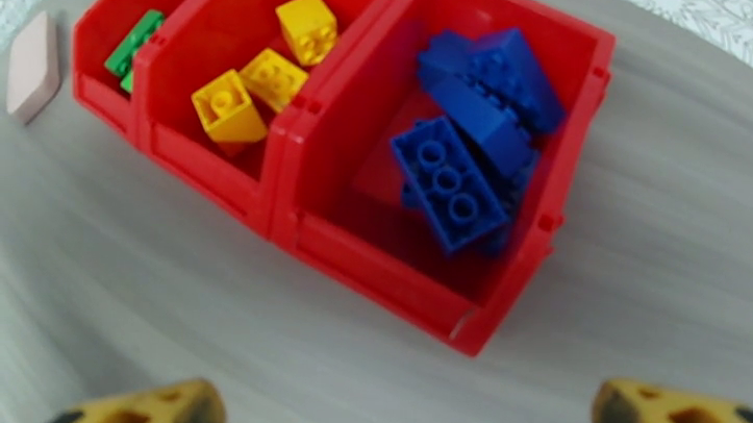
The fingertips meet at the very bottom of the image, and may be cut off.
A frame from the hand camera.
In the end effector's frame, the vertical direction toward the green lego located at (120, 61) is up.
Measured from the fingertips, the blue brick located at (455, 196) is 133 millimeters away.
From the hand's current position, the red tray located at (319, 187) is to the left.
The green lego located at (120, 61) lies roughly 340 millimeters from the fingertips.
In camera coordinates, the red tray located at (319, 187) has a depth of 222 millimeters.
